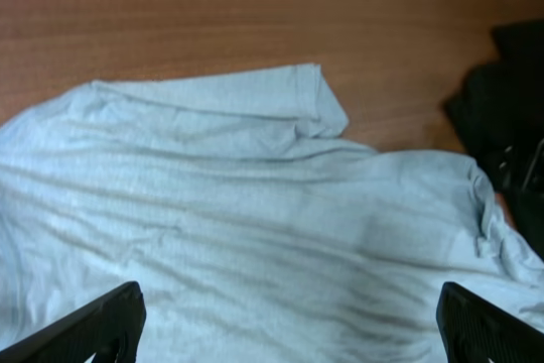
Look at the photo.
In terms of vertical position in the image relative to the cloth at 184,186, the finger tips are further down.
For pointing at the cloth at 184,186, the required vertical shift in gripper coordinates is down.
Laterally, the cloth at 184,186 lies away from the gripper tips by 10.3 centimeters left.
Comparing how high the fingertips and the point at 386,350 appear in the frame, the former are higher.
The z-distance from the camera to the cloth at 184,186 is 30.9 centimeters.
